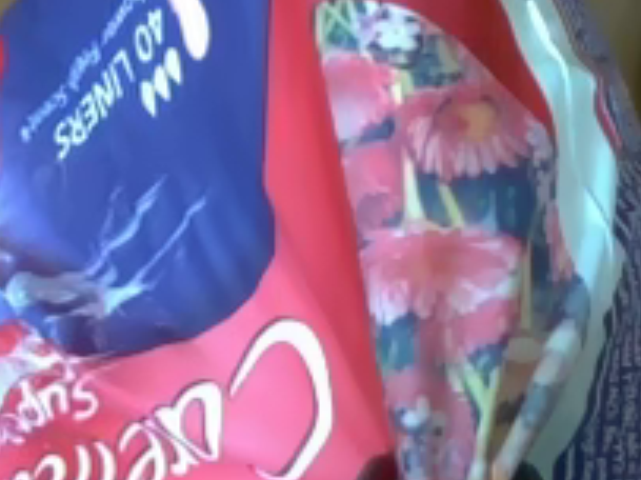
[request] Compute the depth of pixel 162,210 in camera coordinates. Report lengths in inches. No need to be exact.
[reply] 5 in
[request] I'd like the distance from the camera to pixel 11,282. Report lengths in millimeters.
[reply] 145 mm
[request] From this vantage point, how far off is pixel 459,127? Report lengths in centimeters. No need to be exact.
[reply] 9 cm
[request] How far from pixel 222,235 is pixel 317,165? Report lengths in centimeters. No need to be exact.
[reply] 2 cm
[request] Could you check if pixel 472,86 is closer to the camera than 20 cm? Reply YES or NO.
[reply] YES
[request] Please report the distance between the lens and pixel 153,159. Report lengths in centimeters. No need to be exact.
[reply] 13 cm
